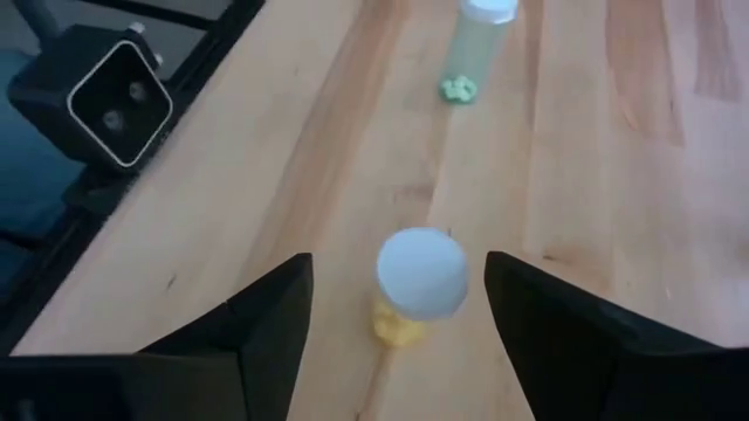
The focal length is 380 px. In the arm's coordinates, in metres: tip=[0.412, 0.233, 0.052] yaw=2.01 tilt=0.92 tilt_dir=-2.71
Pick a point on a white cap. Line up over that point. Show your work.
White cap: at (423, 273)
Spot straight below the gripper: (408, 270)
Offset right in the image ≈ 0.003 m
Offset up in the image ≈ -0.003 m
Image right, in the arm's axes = (cos(yaw), sin(yaw)) = (cos(2.01), sin(2.01)) = (-0.425, 0.905)
Image up, in the arm's axes = (-sin(yaw), cos(yaw)) = (-0.905, -0.425)
Move = offset right × image right + offset up × image up = 0.003 × (-0.425, 0.905) + (-0.003) × (-0.905, -0.425) = (0.001, 0.004) m
Goal = tip + move = (0.412, 0.233) + (0.001, 0.004) = (0.413, 0.237) m
Length of the move = √(0.001² + 0.004²) = 0.004 m
Lined up to begin with (within 0.02 m)? 0.004 < 0.02, so yes
